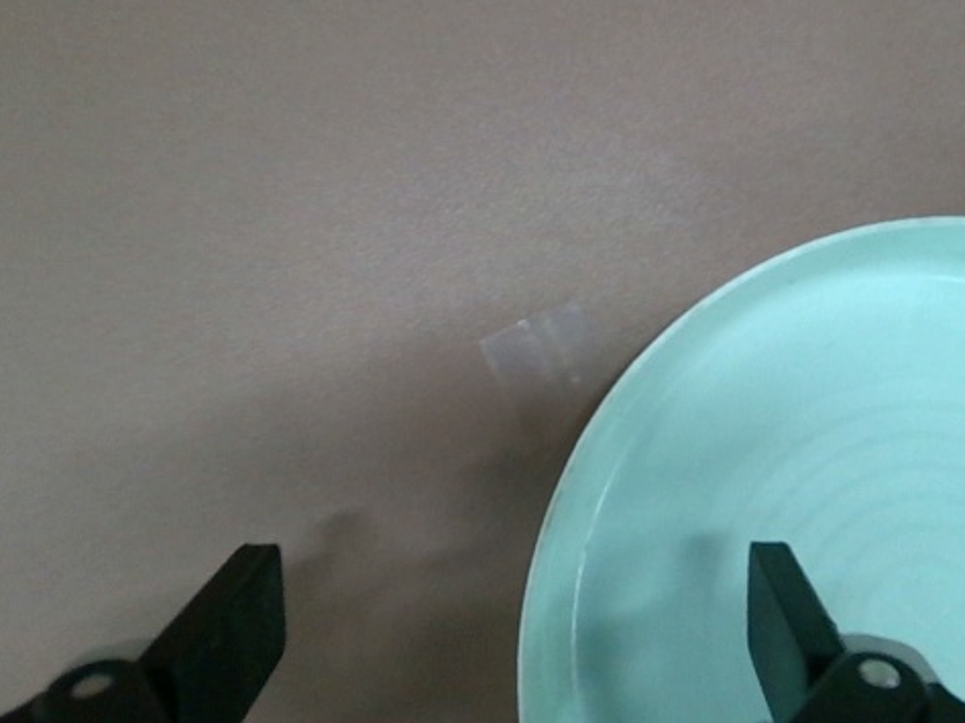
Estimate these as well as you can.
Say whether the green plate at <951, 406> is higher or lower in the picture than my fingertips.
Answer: Higher.
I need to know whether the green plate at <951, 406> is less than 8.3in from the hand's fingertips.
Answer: Yes.
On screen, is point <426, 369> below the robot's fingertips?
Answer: No.
